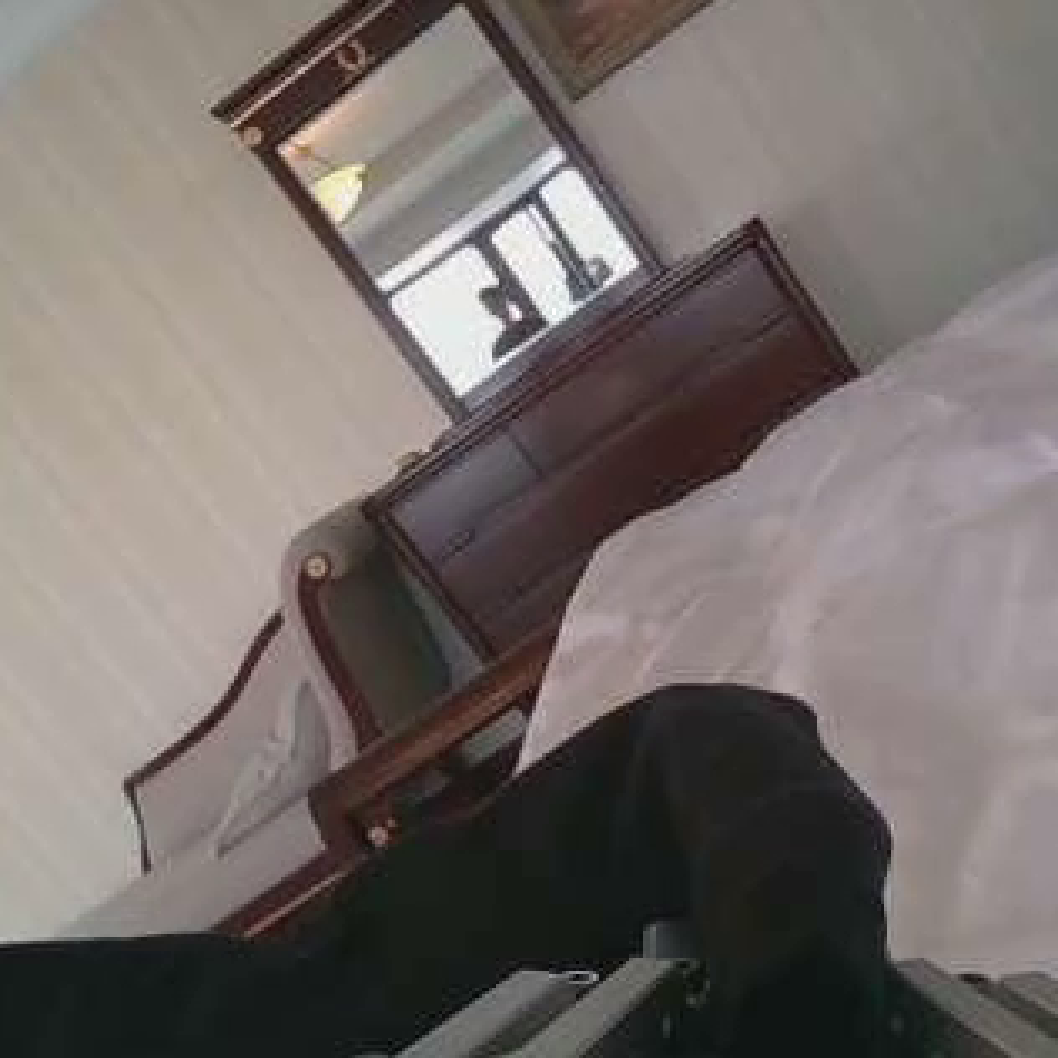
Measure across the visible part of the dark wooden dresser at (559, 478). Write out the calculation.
True size ≈ 113.5 cm
Opposite edges: (428, 588), (796, 282)
Size in pixels = √((796 − 428)² + (588 − 282)²) = 479 px
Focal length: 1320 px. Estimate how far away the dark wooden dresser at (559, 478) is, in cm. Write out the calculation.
Distance from the camera = focal length × true size ÷ size in pixels = 1320 × 113.5 ÷ 479 = 312.8 cm
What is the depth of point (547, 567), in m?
3.170
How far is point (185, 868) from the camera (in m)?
3.245
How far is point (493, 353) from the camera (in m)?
3.493
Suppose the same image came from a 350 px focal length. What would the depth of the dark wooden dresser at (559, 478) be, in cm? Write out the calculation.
Distance from the camera = focal length × true size ÷ size in pixels = 350 × 113.5 ÷ 479 = 82.9 cm
